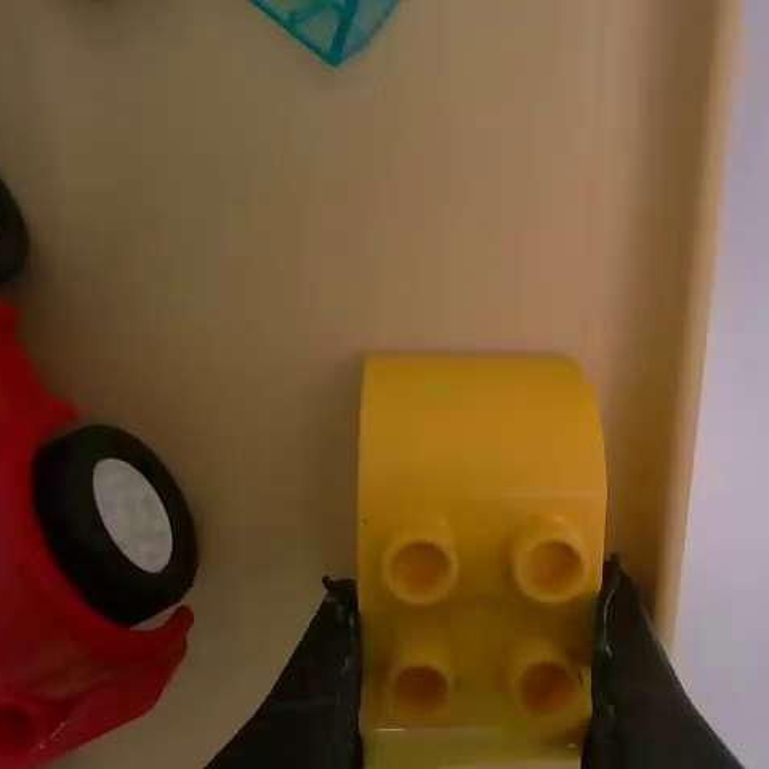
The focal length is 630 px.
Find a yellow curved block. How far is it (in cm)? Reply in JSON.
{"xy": [483, 503], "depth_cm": 7.6}
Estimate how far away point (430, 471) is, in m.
0.077
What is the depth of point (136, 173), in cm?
9.3
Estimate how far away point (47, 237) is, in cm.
9.4
